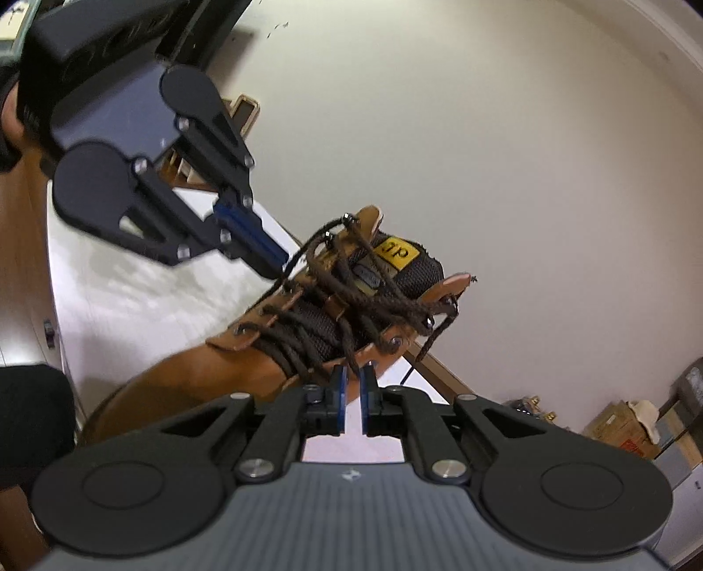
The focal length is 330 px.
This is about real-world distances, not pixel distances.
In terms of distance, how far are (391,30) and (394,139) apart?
0.778 metres

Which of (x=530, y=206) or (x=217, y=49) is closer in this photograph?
(x=530, y=206)

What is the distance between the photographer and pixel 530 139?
137.8 cm

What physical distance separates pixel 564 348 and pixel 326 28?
255.8 cm

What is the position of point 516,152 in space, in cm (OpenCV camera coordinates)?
(84.2, -77.0, 143.7)

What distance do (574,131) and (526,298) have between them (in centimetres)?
97.2

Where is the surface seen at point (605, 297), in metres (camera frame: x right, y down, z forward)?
(1.363, -0.007, 1.395)

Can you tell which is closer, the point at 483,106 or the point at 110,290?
the point at 110,290

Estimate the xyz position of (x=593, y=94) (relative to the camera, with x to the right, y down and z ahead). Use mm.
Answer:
(1278, -1102, 1125)

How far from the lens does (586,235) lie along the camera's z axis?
4.511 feet

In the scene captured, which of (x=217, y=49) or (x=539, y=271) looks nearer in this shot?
(x=539, y=271)

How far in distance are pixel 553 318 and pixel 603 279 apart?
0.370 m

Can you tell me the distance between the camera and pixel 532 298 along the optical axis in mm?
1591

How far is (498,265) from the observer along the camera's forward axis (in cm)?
163.8

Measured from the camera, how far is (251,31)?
6.145 feet

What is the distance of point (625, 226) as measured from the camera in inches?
49.38

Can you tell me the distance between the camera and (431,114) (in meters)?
1.570

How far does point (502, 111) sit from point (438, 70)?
44.2 cm

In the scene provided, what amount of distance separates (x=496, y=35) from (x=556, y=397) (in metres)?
2.166

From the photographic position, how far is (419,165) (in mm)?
1684

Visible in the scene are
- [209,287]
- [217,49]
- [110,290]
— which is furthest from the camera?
[217,49]

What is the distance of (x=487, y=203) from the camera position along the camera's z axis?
5.189 feet

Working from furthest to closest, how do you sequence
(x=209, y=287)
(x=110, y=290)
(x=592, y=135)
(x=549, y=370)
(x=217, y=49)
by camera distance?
(x=217, y=49), (x=549, y=370), (x=592, y=135), (x=209, y=287), (x=110, y=290)
